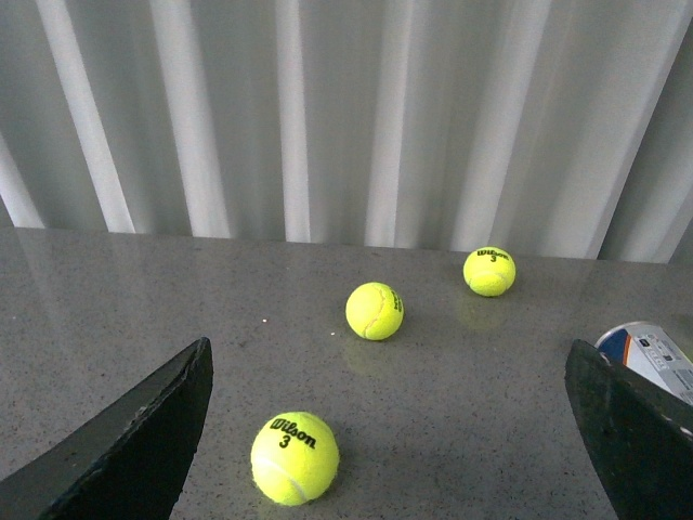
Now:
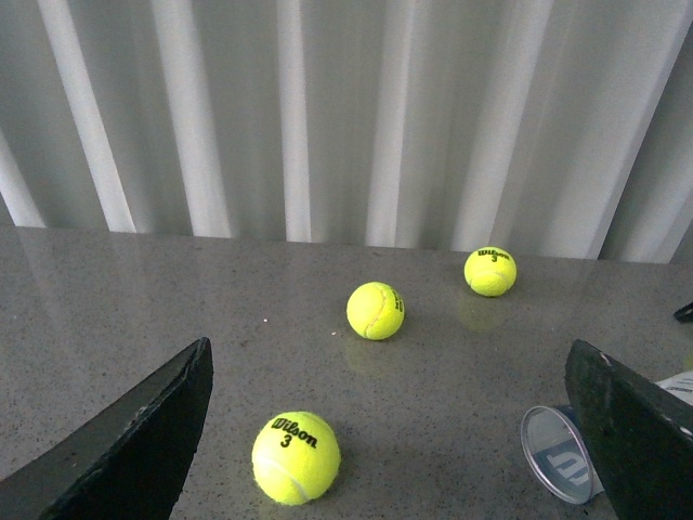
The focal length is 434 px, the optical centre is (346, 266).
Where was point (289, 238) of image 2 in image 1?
[288, 239]
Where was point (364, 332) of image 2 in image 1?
[363, 332]
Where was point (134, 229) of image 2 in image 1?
[134, 229]
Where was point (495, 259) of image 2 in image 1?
[494, 259]
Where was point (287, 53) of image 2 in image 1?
[286, 54]
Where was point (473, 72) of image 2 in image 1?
[472, 72]
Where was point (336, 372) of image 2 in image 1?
[335, 372]
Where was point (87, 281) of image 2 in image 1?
[86, 281]
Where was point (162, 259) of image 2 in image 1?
[162, 259]
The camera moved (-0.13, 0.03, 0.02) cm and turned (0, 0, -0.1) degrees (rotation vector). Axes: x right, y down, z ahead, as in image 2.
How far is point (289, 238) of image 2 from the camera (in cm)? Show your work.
Match in image 1: (288, 239)
Lens distortion: small
Without the rotation = (288, 239) rotated by (0, 0, 0.1) degrees = (288, 239)
Shift in x = 288 - 289 = -1 px, too small to triangulate
Estimated depth: about 73.5 cm
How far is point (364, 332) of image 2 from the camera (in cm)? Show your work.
Match in image 1: (363, 332)
Lens distortion: small
Without the rotation = (363, 332) rotated by (0, 0, 0.1) degrees = (363, 332)
Shift in x = 363 - 364 = -1 px, too small to triangulate
Estimated depth: about 49.7 cm
